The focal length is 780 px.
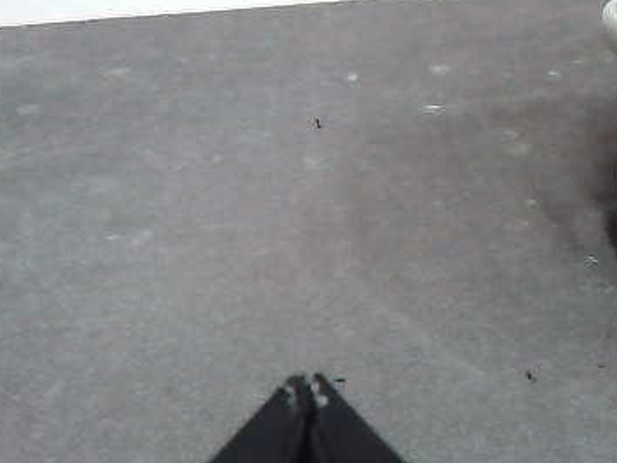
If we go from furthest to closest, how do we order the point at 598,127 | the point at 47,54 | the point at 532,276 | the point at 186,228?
the point at 47,54 → the point at 598,127 → the point at 186,228 → the point at 532,276

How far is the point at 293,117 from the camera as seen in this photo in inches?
20.82

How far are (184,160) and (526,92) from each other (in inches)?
9.25

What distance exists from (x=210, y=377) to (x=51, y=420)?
6.2cm

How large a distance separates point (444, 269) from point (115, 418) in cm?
16.2

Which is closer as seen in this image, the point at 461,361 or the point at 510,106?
the point at 461,361

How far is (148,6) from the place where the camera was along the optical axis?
74.8cm

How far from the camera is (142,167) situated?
1.567ft

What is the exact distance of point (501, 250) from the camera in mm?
376

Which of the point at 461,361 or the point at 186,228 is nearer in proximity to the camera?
the point at 461,361

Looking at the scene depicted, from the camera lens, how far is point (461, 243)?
384mm

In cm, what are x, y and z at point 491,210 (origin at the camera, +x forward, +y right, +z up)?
(40.8, 9.5, 1.1)

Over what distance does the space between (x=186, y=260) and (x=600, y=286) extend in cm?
19.2

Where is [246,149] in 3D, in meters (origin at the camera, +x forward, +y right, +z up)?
(0.488, -0.038, 0.051)

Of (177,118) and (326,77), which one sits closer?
(177,118)

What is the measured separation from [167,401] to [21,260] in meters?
0.14

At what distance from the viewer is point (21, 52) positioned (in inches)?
27.00

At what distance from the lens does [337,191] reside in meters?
0.44

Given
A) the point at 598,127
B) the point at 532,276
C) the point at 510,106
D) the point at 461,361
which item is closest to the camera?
the point at 461,361

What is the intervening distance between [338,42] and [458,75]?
0.409 feet

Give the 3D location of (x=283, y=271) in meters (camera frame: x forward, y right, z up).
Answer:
(0.373, -0.012, -0.019)

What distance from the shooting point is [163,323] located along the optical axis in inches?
13.56

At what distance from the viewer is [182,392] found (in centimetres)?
30.7
